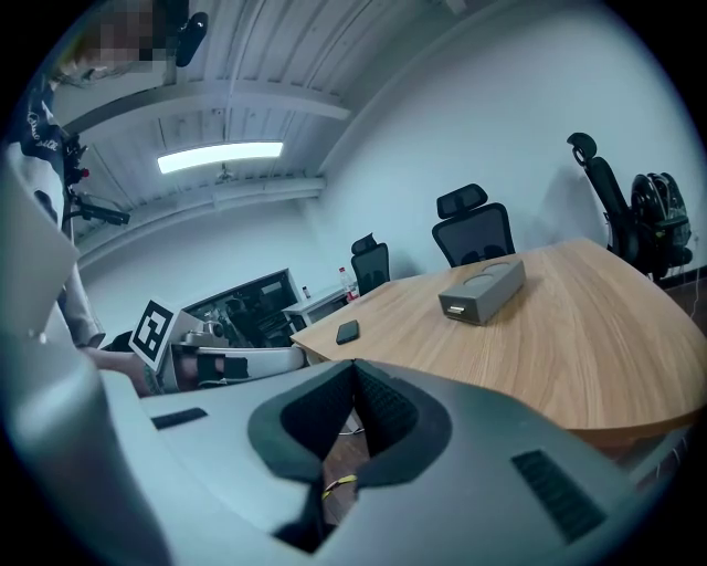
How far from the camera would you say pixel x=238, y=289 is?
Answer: Approximately 234.3 cm
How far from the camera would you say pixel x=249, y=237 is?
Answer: Approximately 244.5 cm
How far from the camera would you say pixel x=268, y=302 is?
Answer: Approximately 259.6 cm
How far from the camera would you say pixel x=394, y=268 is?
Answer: Approximately 215.0 cm
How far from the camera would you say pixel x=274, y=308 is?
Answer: Approximately 263.6 cm
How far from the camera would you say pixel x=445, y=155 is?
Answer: Approximately 120.7 cm
